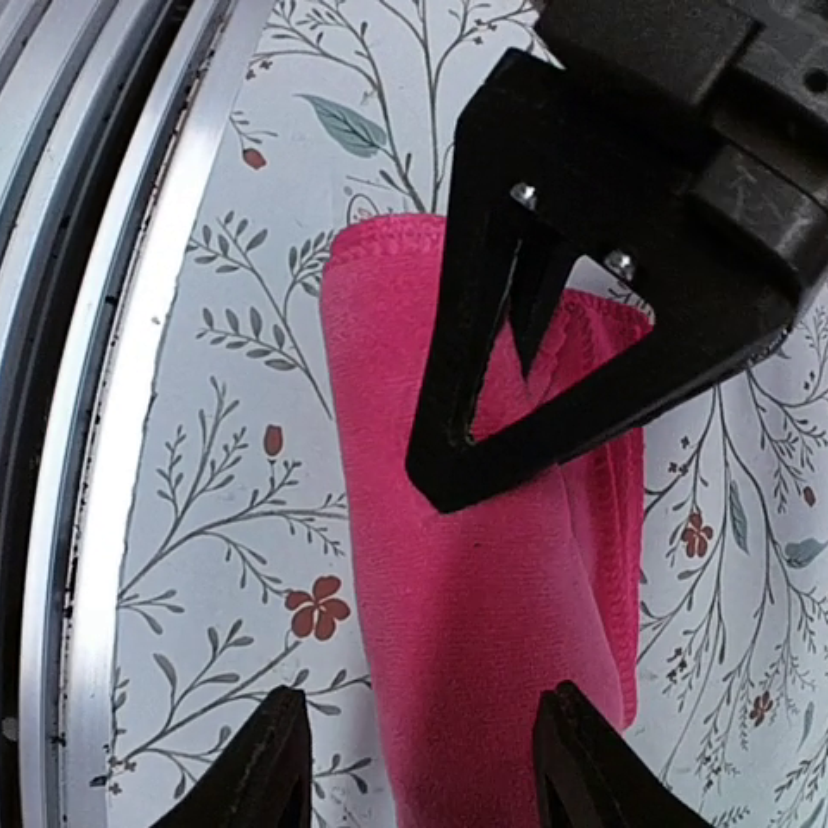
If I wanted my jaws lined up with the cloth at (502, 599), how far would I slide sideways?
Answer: right by 16 millimetres
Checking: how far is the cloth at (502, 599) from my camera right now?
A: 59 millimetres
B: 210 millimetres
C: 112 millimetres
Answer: C
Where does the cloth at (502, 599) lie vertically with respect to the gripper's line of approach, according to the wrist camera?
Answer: up by 6 millimetres
